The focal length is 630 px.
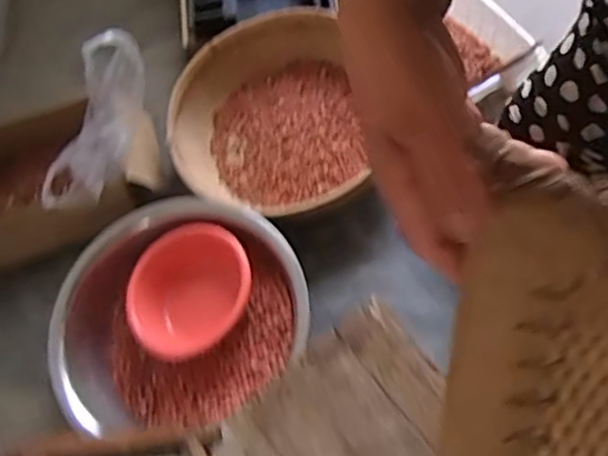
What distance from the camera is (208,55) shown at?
54.71 inches

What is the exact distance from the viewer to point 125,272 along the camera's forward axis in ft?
4.053

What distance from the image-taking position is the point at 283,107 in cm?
140.1

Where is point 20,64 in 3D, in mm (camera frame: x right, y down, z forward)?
(-939, -544, 2070)

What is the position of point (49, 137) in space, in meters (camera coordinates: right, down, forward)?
(-0.582, -0.207, 1.433)

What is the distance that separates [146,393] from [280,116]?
640 millimetres

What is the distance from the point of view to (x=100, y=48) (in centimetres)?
115.3

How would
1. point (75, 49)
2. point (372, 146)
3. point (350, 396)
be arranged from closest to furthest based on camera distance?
point (372, 146)
point (350, 396)
point (75, 49)

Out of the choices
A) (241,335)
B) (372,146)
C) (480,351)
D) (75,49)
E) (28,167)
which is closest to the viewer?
(372,146)

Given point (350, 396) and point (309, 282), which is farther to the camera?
point (309, 282)

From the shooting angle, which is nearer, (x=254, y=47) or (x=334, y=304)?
(x=334, y=304)

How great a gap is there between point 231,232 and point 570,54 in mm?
702

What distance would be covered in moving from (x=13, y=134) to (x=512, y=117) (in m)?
1.110

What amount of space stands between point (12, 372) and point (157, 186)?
1.647 ft

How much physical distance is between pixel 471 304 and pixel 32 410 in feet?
3.934

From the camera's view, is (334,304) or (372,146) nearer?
(372,146)

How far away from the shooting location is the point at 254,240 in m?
1.181

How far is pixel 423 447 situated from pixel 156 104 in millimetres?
1136

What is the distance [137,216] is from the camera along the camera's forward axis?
119.8 cm

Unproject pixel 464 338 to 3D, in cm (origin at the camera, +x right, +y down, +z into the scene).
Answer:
(8.7, 6.0, 34.6)

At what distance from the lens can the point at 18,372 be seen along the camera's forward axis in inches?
52.10

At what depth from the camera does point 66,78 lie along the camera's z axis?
2231 mm

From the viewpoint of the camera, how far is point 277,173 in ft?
4.341
